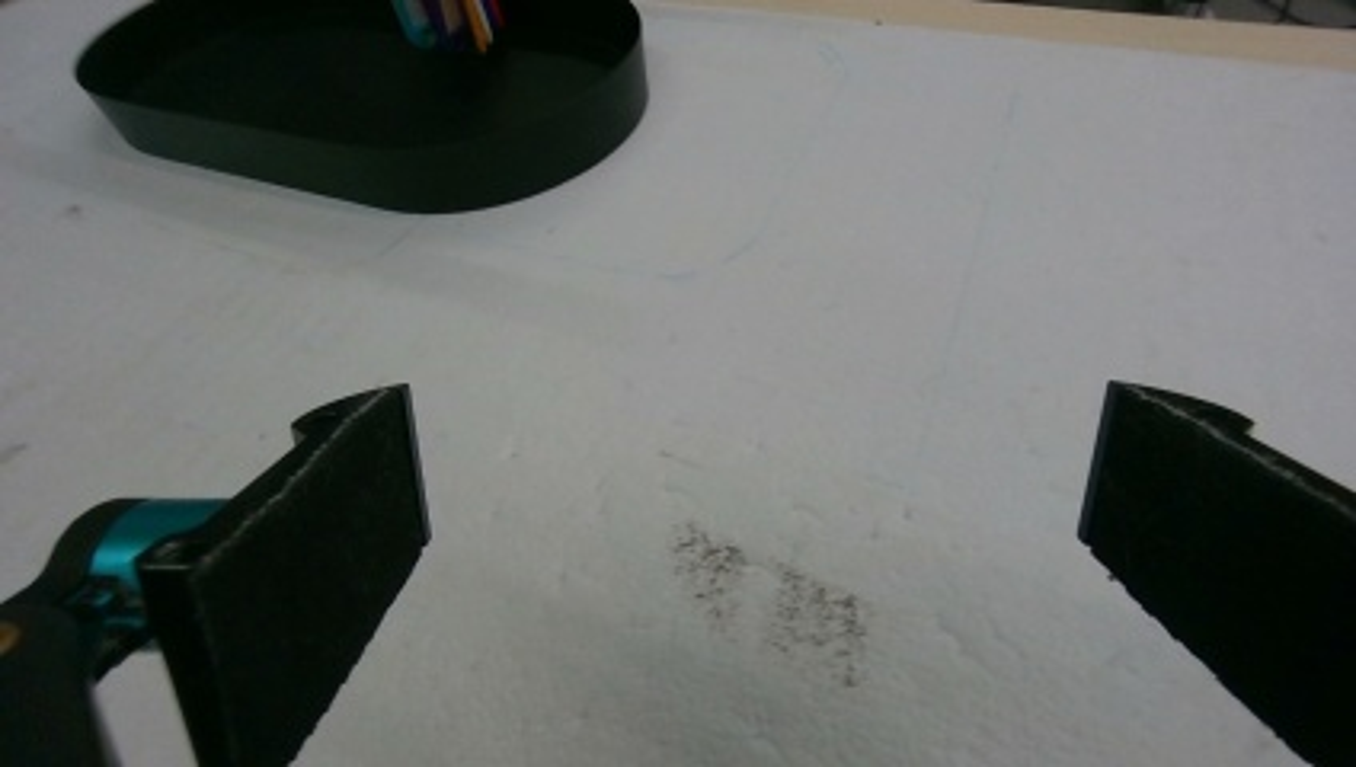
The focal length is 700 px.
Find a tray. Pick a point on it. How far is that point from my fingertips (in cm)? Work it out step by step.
Where the fingertips would meet: at (732, 423), depth ≈ 11.2 cm
Tray: at (398, 170), depth ≈ 26.4 cm
Ahead = object depth - fingertip depth = 26.4 - 11.2 = 15.2 cm
Right of the fingertips ≈ -11.5 cm
Down from the fingertips ≈ -8.7 cm
Total distance = √(ahead² + right² + down²) = √(15.2² + (-11.5)² + (-8.7)²) = 21.0 cm
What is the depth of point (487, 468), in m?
0.20
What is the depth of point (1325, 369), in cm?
19.2
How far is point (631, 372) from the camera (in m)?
0.22
